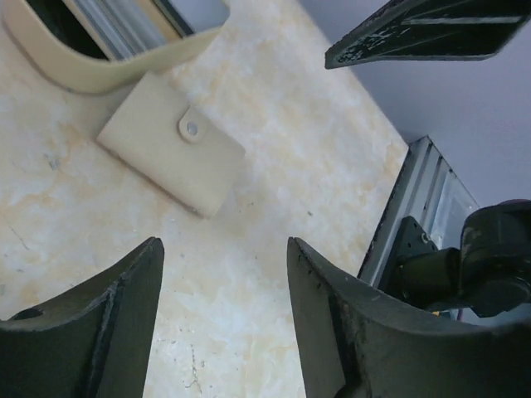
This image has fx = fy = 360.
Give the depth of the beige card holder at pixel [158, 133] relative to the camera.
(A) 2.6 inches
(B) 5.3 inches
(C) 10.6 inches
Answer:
C
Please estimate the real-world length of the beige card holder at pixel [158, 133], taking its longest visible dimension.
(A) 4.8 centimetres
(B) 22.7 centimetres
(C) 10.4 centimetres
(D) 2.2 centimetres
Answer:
C
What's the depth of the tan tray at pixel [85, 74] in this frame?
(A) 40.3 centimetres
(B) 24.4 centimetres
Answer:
B
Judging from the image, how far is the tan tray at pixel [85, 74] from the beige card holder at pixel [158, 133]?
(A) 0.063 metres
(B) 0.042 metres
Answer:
A
